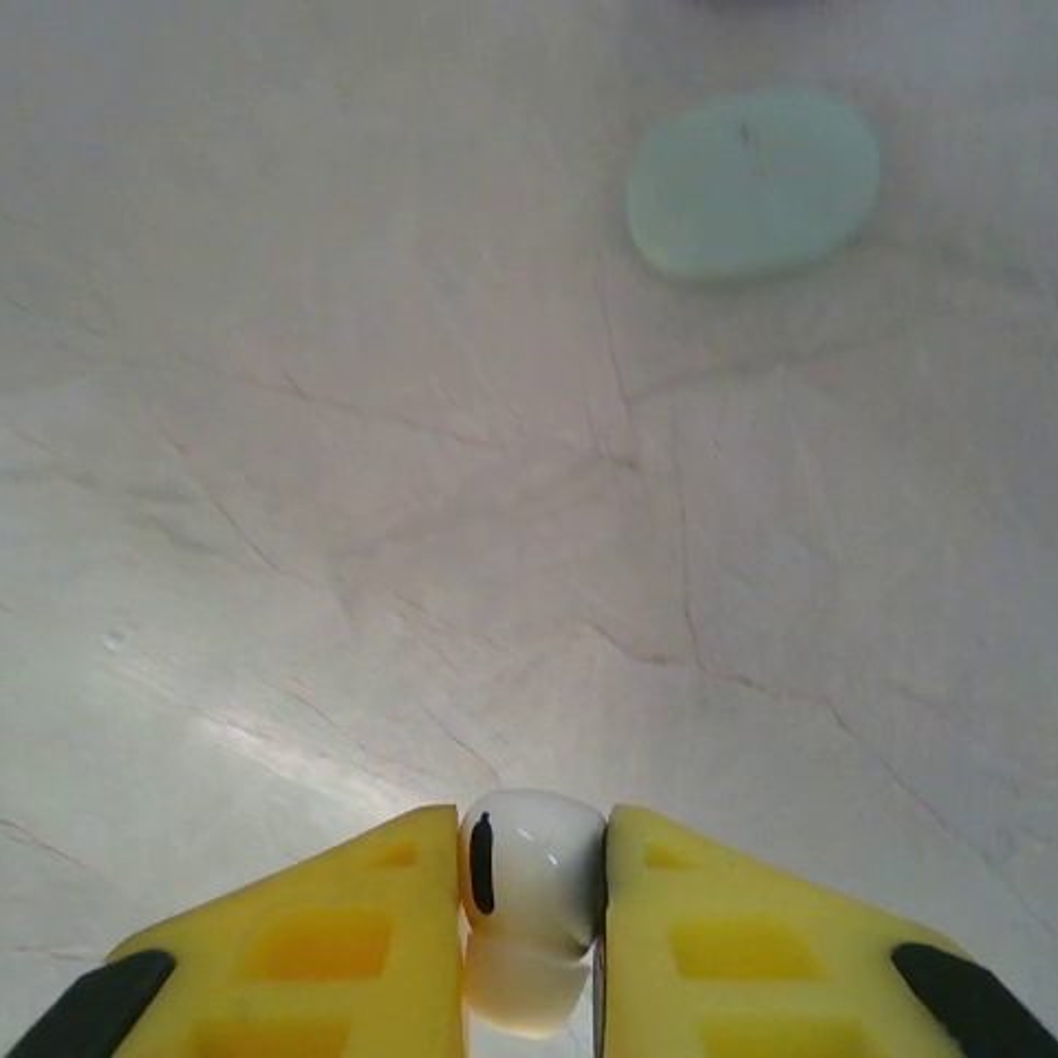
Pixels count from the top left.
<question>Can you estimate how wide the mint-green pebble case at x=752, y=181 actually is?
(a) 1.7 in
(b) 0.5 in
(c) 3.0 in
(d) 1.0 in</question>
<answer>a</answer>
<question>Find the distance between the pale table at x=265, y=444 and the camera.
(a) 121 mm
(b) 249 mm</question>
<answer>b</answer>
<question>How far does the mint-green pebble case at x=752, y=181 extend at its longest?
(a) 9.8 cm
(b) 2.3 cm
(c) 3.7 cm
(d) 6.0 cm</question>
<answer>d</answer>
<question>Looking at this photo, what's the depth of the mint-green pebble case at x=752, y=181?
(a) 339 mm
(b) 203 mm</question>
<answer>b</answer>
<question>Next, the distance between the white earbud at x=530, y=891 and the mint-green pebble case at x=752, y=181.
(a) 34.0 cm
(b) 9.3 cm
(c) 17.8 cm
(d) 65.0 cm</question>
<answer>c</answer>
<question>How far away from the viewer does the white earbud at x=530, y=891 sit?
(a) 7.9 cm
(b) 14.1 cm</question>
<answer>a</answer>
